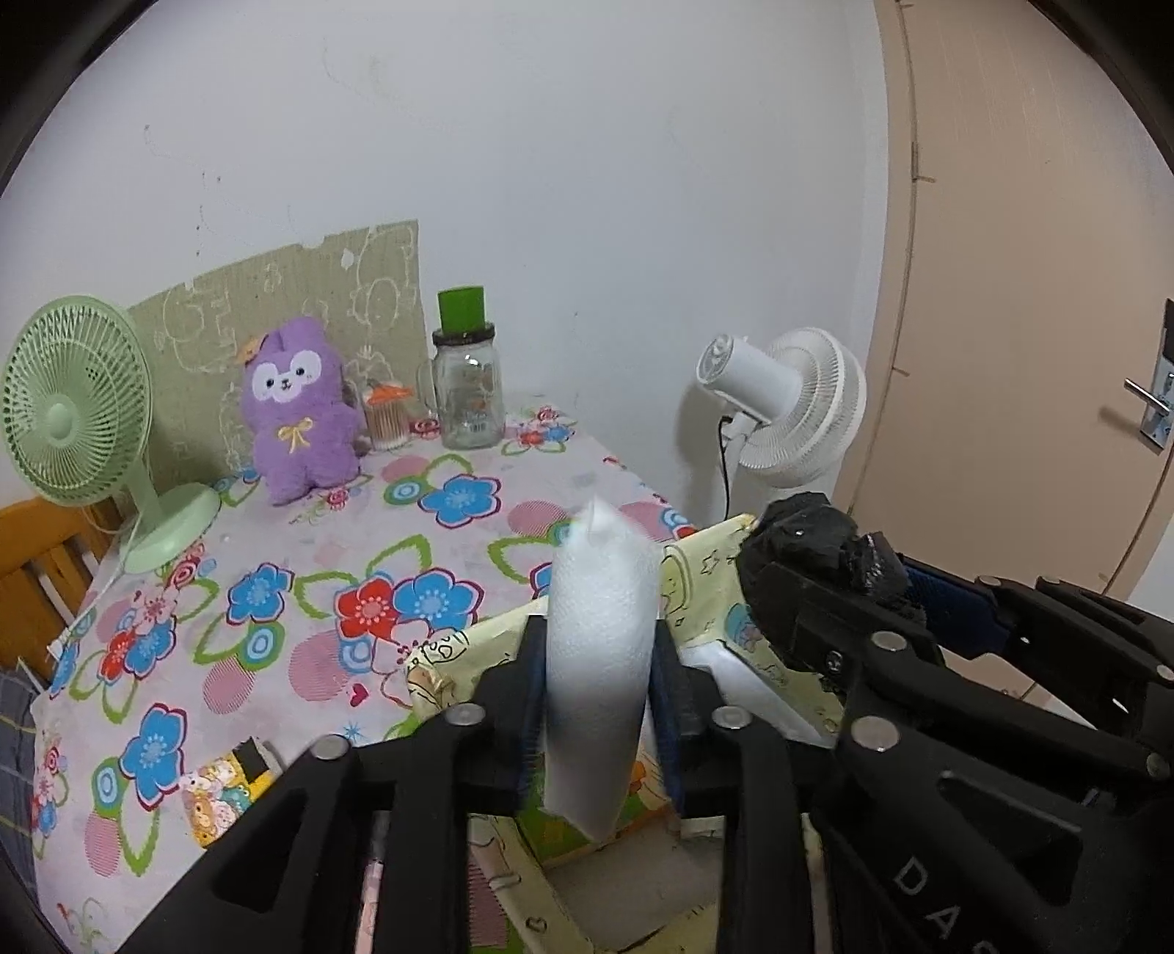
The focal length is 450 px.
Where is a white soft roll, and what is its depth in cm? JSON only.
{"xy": [597, 660], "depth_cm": 8.7}
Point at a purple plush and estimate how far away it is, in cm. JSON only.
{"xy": [299, 412], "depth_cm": 41.1}
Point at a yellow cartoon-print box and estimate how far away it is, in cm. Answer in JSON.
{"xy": [705, 578], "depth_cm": 24.1}
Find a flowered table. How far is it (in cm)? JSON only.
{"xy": [292, 588], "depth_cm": 32.2}
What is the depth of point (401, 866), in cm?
4.1
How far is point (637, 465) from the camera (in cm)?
84.8
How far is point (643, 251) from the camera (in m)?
0.621
